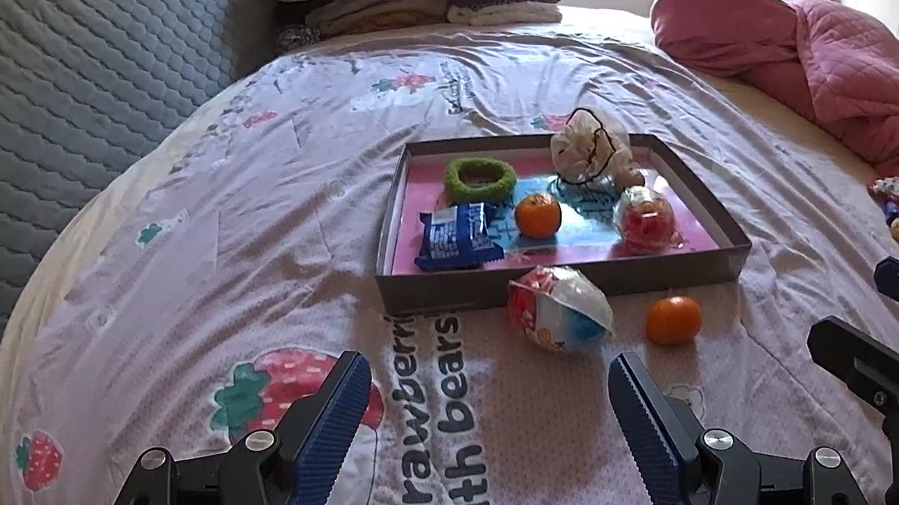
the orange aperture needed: 40 mm
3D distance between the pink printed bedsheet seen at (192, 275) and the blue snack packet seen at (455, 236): 256 mm
